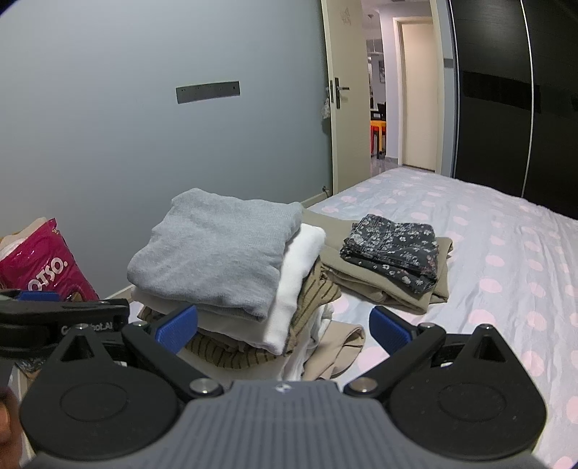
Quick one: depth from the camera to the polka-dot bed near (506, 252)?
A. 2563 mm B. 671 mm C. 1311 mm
B.
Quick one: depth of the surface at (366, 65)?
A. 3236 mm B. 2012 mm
B.
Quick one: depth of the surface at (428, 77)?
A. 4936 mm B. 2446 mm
B.
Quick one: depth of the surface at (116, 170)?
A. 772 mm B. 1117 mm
B.
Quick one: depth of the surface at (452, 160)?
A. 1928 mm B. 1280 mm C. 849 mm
A.
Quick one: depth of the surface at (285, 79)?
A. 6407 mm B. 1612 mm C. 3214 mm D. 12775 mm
B.
